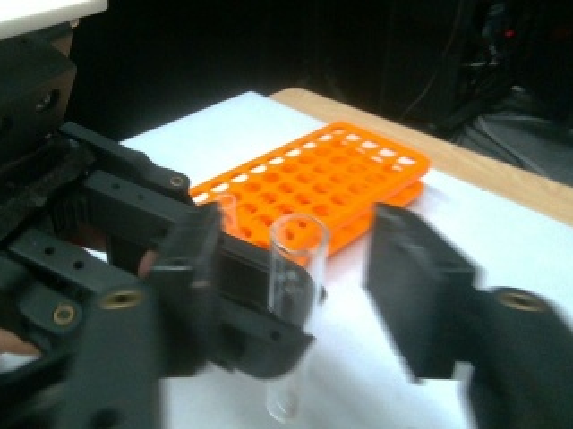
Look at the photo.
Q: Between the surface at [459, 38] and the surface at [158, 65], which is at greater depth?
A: It's the surface at [459, 38].
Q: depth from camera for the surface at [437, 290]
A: I'd say 0.2 ft.
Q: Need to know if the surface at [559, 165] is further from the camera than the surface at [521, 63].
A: No.
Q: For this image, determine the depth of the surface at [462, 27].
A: Its depth is about 4.5 ft.
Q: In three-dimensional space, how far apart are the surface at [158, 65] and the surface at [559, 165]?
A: 4.9 ft or so.
